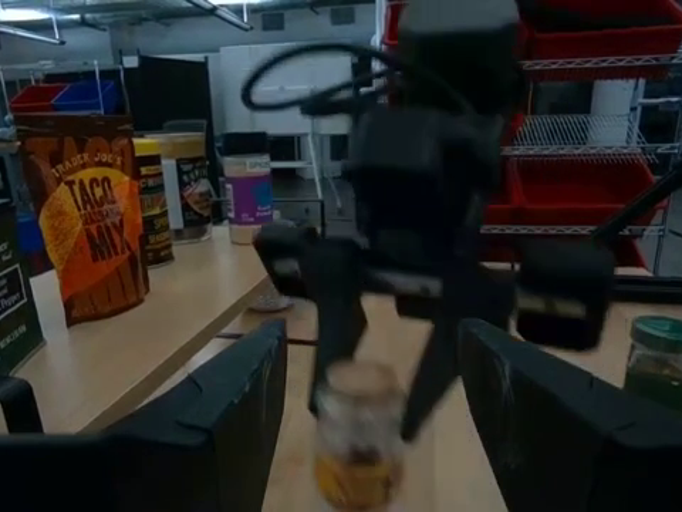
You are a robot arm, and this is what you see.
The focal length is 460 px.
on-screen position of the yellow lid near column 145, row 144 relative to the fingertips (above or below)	above
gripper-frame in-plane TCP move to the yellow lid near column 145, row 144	left by 16.4 cm, then up by 1.7 cm
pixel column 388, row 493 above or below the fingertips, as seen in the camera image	below
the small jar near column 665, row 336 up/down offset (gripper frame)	down by 10.9 cm
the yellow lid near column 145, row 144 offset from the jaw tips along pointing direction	28.9 cm
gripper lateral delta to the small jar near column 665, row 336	right by 23.0 cm
